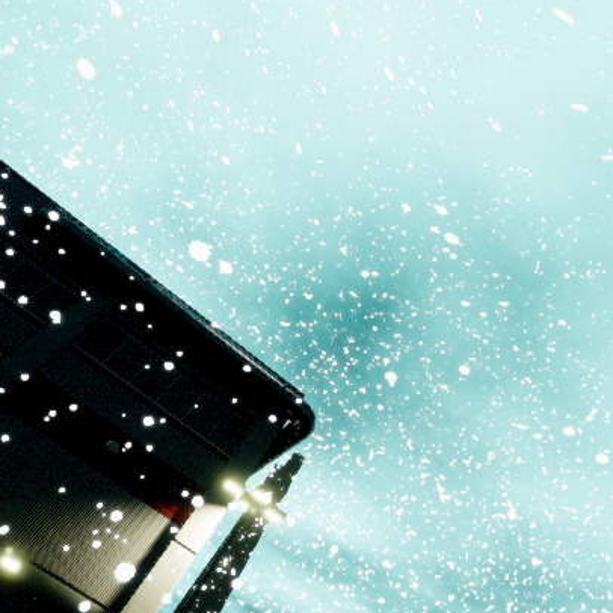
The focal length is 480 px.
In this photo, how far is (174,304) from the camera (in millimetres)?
19664

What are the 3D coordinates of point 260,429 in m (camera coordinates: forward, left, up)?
(19.58, 1.75, -5.14)

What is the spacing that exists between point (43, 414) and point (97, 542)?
335 inches

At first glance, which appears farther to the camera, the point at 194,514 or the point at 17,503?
the point at 194,514

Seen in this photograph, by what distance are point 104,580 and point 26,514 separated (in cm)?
311

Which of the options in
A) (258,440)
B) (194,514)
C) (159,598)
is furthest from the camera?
(258,440)

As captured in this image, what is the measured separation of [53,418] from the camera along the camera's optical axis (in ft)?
56.4

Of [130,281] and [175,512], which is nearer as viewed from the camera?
[175,512]

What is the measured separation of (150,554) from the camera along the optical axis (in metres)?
16.1

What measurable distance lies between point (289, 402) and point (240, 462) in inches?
115

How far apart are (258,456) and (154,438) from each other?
3859 millimetres

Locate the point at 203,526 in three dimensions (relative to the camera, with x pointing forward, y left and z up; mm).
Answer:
(16934, 3515, -7822)

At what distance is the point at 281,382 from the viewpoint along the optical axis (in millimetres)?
19956

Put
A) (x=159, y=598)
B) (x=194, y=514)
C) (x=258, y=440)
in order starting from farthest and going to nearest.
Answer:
(x=258, y=440) → (x=194, y=514) → (x=159, y=598)

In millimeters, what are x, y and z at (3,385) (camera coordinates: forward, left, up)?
(16969, 9573, -2754)

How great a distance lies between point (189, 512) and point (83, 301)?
875cm

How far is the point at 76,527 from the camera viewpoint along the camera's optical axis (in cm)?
1578

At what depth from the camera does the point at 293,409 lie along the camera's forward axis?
19472 millimetres

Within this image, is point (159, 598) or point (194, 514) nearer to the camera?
point (159, 598)

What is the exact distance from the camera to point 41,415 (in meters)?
17.1

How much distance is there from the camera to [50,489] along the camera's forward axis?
1608cm

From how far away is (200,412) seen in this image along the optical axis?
63.4ft

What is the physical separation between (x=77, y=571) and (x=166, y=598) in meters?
10.2
